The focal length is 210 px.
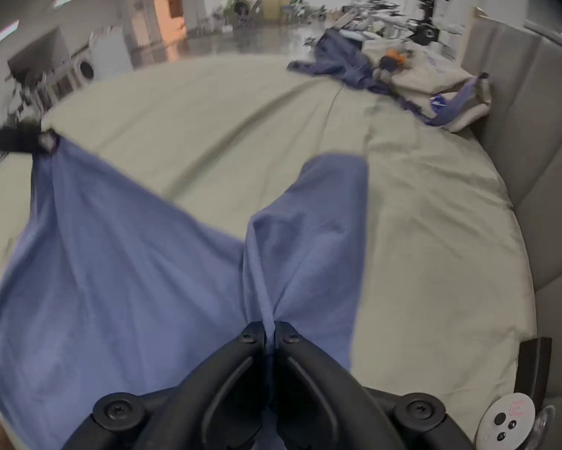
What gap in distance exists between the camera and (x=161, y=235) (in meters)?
0.172

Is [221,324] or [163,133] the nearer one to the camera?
[221,324]

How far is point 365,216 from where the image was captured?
17.9 centimetres

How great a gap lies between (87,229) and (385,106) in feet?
1.708

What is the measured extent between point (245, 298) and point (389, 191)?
189 mm

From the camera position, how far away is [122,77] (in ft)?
2.012

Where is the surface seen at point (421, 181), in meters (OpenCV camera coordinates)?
(0.179, -0.057, 0.231)

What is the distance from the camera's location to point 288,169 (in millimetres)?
232

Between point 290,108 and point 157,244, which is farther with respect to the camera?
point 290,108

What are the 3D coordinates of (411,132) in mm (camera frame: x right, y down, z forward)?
(225, -161, 300)

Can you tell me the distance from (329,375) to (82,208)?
0.299 m

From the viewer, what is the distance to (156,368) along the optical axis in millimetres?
116

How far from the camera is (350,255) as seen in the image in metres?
0.156

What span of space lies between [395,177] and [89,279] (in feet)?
1.169

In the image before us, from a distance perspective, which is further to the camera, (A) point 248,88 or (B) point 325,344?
(A) point 248,88

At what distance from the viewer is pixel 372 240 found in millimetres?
184

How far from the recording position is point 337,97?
354 mm

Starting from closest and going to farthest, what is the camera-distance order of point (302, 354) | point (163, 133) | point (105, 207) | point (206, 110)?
1. point (302, 354)
2. point (105, 207)
3. point (163, 133)
4. point (206, 110)

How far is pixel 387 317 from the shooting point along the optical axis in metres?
0.146

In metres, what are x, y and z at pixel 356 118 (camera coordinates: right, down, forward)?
(0.125, -0.175, 0.308)

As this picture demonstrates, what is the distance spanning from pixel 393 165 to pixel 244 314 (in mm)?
246

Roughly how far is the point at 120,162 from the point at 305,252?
11.86 inches

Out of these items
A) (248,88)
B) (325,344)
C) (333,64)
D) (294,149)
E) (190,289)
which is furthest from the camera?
(333,64)
